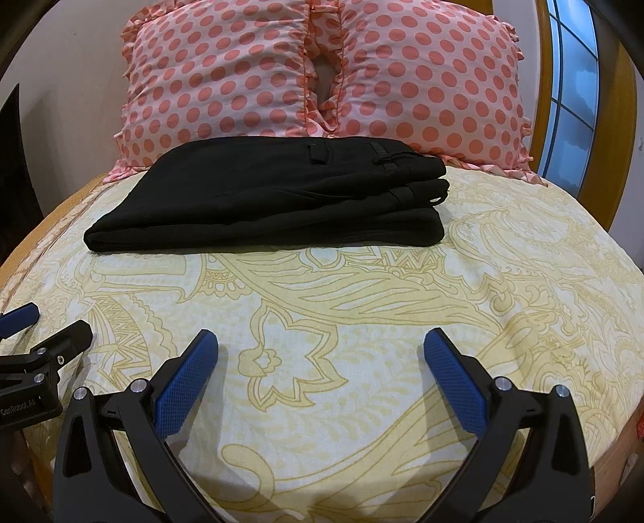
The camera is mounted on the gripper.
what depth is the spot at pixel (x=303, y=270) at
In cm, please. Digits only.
15.7
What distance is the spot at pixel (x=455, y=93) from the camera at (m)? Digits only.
0.293
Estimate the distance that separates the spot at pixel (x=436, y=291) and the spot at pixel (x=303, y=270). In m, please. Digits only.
0.084
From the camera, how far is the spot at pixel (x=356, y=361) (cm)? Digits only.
10.8
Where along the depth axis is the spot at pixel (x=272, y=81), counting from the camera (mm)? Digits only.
336
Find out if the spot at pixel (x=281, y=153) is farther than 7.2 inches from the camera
Yes.
